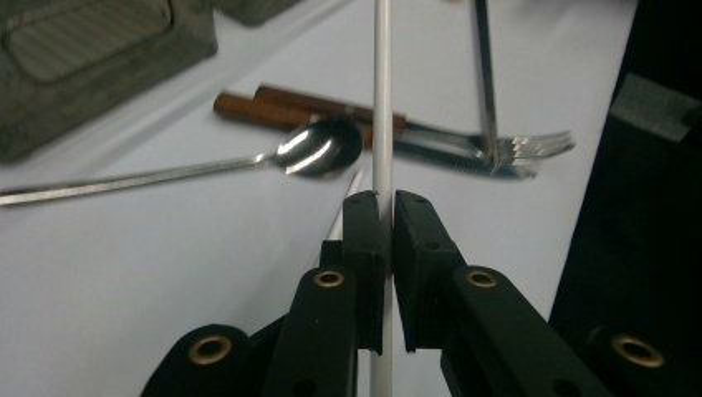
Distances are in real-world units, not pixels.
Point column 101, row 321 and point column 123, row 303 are 1 cm apart.
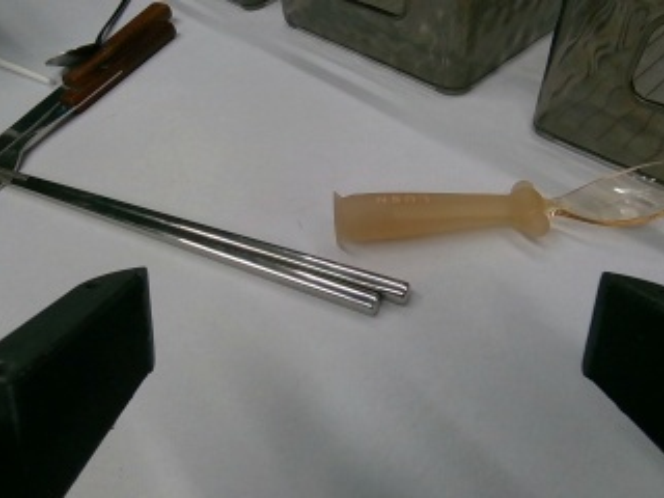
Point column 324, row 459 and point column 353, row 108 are 17 cm apart.
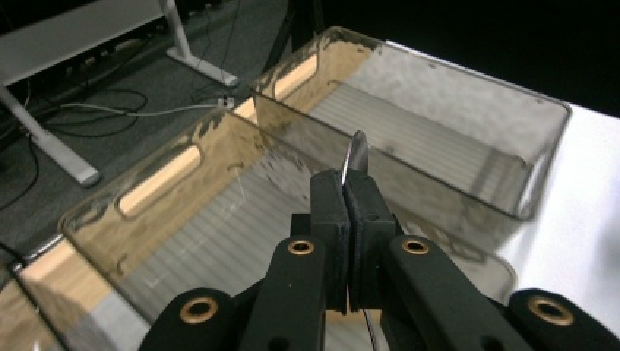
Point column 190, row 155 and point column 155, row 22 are 186 cm apart.
